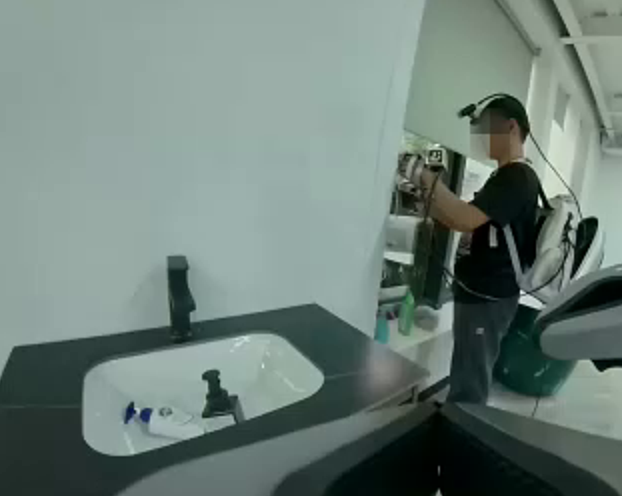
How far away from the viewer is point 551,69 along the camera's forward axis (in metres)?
1.664

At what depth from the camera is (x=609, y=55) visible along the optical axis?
158.1 centimetres

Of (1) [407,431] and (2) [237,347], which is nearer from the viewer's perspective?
(1) [407,431]

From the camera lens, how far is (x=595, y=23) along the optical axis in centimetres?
132.0

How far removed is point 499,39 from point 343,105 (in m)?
1.476

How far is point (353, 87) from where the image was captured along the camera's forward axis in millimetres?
890

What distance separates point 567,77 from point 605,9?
0.753m

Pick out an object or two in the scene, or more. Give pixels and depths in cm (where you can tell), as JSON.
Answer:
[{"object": "white bottle", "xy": [161, 419]}, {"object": "pump bottle", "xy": [219, 397], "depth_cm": 60.9}]

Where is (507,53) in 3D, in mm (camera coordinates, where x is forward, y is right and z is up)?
(1528, 1172, 1362)

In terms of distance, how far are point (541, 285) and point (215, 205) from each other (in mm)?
1009

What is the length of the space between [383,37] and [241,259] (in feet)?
2.687

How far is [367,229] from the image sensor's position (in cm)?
104.2

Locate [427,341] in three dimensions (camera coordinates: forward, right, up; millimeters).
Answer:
(1380, 547, -469)

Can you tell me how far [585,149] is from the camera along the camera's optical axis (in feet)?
8.117

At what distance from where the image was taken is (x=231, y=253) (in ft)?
2.720

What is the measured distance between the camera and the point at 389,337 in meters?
1.368

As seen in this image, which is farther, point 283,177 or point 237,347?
point 283,177

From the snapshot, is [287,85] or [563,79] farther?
[563,79]
